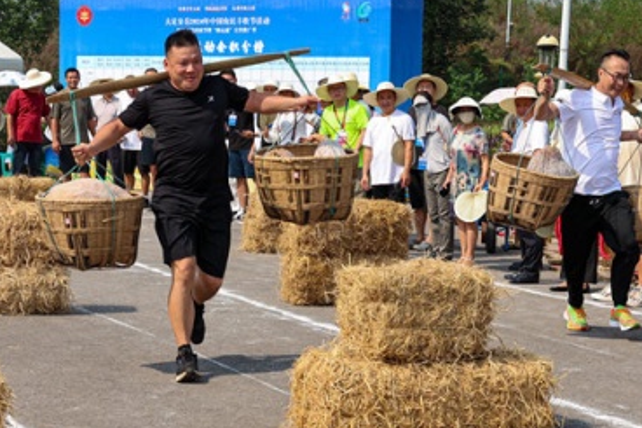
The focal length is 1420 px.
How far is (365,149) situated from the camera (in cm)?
1541

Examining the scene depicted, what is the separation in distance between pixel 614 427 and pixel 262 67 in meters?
20.0

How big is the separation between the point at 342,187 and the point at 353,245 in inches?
119

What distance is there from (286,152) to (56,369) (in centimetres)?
205

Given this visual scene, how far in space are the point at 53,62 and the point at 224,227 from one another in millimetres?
56622

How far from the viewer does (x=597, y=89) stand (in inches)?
434

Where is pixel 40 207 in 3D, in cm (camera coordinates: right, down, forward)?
(-172, -4, 875)

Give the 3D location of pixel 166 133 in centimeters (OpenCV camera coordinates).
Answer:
(-97, -50, 891)

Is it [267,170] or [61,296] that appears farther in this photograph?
[61,296]

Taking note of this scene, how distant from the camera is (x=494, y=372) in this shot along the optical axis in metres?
7.32

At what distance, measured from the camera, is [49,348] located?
9994mm

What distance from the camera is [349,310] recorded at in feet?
24.2

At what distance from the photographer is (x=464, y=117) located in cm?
1534

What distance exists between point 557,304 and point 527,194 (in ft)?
10.4

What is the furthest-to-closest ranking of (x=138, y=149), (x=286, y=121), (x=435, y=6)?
(x=435, y=6), (x=138, y=149), (x=286, y=121)

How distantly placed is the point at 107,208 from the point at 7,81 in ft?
86.1

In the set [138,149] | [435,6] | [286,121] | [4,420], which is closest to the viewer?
[4,420]

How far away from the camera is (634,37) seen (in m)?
58.1

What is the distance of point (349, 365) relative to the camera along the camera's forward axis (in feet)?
23.6

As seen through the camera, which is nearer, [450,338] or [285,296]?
[450,338]

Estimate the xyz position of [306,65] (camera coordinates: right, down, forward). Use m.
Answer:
(-0.28, -2.84, 27.11)

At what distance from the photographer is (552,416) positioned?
7540mm

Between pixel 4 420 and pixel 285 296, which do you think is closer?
pixel 4 420
